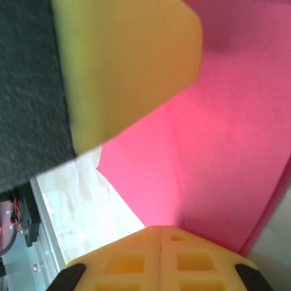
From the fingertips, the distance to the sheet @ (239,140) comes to 0.049 m.
